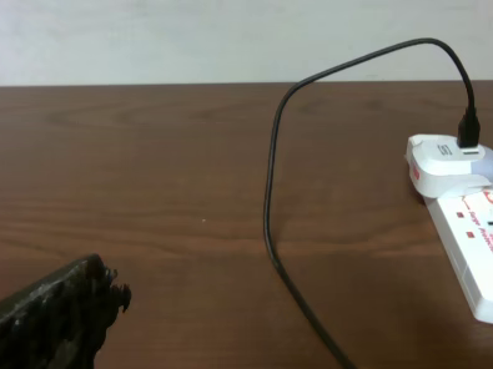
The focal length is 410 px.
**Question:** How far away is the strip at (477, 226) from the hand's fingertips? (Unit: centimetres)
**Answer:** 25.4

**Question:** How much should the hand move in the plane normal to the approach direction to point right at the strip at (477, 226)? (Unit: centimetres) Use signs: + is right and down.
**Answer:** (13.1, 11.5)

